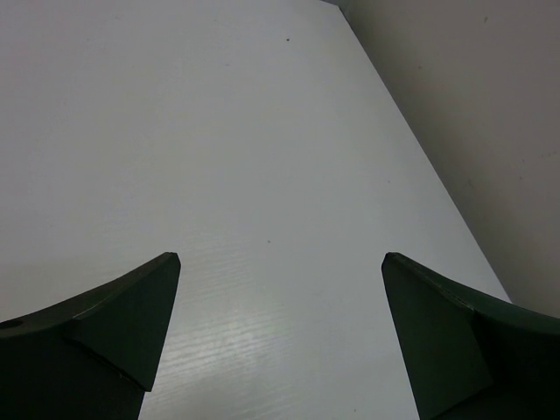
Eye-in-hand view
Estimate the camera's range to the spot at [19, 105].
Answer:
Approx. 26.7 centimeters.
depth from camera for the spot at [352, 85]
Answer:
Approx. 52.0 centimeters.
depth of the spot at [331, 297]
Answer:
Approx. 31.3 centimeters.
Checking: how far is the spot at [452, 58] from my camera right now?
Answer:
Approx. 54.3 centimeters.
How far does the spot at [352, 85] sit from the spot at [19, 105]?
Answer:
Approx. 41.4 centimeters.
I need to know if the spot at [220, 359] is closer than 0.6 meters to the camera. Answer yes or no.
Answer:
Yes.
